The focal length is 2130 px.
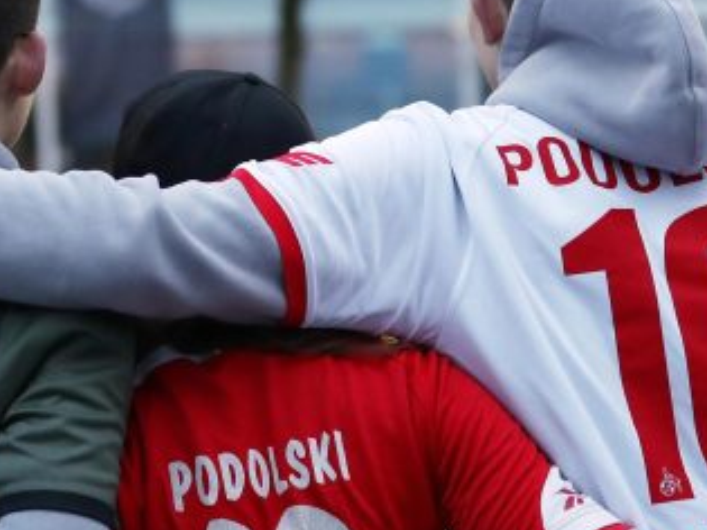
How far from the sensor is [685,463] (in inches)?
90.8

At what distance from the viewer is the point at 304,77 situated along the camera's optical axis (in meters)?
25.3

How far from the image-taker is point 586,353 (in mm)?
2323

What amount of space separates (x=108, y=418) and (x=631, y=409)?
0.56m

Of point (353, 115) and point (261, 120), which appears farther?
point (353, 115)

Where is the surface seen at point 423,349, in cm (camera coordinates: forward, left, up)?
(239, -8, -9)

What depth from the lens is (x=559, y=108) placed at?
2.42 metres

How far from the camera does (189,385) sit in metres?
2.36

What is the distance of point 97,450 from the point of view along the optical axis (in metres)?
2.22

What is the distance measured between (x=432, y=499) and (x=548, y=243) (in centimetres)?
31

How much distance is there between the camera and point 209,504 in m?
2.28

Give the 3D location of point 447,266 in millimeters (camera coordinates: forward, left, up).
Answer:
(2387, -106, -1)

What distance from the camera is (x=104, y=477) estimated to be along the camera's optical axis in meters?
2.21

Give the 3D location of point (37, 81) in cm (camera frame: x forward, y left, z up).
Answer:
(253, 38, 22)

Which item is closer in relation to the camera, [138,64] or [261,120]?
[261,120]

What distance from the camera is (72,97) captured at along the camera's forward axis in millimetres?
24478

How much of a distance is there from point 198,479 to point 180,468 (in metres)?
0.02

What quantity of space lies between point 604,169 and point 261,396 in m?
0.47

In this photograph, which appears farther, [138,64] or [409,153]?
[138,64]

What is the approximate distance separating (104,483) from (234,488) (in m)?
0.15

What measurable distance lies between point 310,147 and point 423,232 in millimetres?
175
